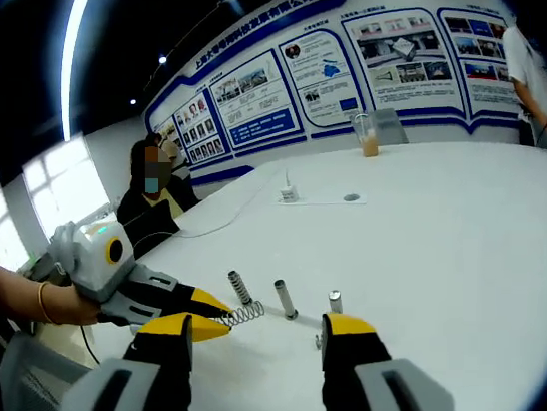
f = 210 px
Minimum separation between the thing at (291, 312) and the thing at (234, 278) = 60 mm
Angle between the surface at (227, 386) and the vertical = 90 deg
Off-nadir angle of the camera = 70 deg
